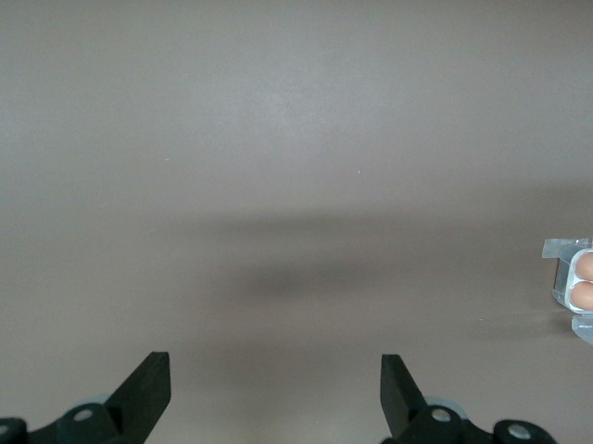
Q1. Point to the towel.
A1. I don't see any towel in this image.

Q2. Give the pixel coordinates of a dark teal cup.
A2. There isn't a dark teal cup in this view.

